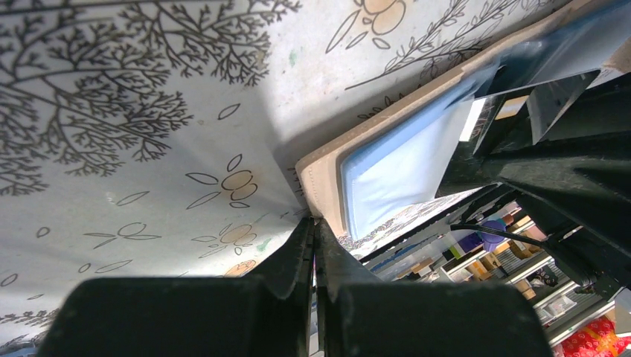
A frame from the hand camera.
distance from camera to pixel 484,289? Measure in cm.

Roughly 3.3 cm.

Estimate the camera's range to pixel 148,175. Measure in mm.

Estimated at 74 mm.

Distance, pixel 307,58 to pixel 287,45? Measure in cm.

Straight line: 0.6 cm.

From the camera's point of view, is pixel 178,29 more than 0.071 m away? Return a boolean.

False

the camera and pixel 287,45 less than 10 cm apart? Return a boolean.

True

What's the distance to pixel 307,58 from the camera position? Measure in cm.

6.9 cm from the camera.

